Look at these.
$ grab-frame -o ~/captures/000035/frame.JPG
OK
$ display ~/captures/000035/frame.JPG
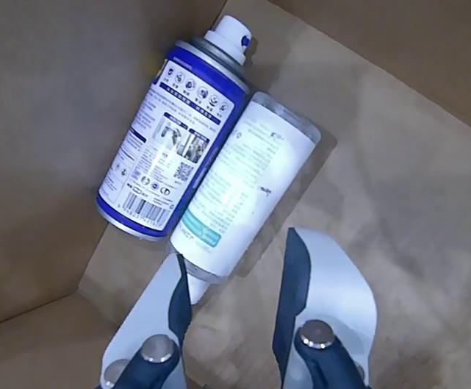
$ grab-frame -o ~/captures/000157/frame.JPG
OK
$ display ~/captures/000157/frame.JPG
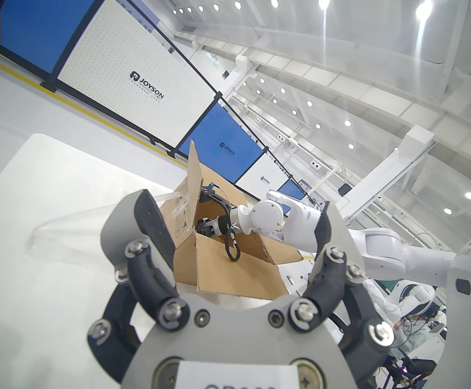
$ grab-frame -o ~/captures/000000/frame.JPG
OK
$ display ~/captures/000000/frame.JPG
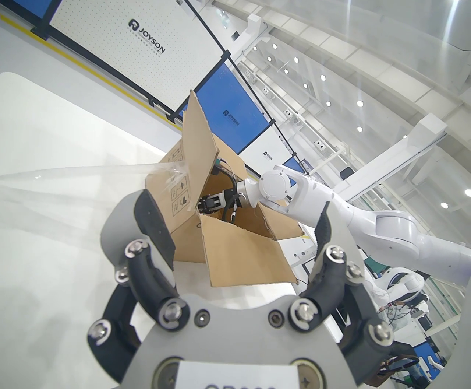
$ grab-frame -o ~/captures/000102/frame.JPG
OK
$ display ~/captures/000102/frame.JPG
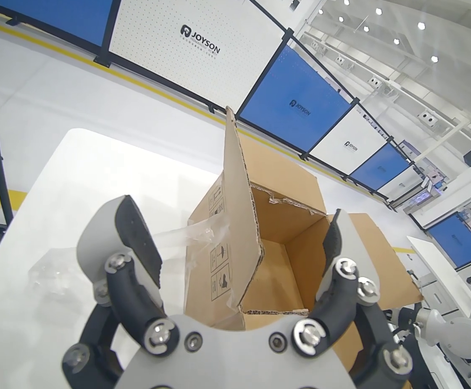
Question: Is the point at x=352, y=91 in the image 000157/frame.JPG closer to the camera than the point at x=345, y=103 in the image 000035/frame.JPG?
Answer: no

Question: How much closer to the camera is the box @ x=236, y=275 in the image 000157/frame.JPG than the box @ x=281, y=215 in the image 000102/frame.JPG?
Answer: 11.1 centimeters

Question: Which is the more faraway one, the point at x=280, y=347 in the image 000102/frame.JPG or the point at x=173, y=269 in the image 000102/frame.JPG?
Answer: the point at x=173, y=269 in the image 000102/frame.JPG

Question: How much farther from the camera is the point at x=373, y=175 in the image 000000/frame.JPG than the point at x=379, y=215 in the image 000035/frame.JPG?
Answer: 622.8 centimeters

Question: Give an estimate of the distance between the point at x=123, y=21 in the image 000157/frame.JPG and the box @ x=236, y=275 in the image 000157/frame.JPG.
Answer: 249.8 centimeters

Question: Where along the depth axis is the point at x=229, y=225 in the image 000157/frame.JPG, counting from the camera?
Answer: 45.0 centimeters

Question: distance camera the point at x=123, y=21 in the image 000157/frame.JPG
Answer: 157.1 centimeters

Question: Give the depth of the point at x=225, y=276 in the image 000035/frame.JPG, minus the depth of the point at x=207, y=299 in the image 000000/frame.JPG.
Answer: -20.3 centimeters

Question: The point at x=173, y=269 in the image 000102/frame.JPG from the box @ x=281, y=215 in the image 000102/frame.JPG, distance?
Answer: 26.3 centimeters

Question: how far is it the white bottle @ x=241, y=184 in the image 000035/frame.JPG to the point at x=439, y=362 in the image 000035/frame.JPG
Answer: 15.3 centimeters

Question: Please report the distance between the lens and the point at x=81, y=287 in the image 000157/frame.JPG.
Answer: 28.8 centimeters

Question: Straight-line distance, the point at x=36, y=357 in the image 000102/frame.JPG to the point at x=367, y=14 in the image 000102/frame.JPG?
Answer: 901.2 centimeters

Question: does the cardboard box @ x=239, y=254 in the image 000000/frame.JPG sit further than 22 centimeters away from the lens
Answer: yes

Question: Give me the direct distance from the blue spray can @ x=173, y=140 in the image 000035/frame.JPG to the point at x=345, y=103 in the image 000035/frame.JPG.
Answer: 9.5 centimeters

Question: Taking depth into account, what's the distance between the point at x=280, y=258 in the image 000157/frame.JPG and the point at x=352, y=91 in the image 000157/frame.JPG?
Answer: 882.5 centimeters

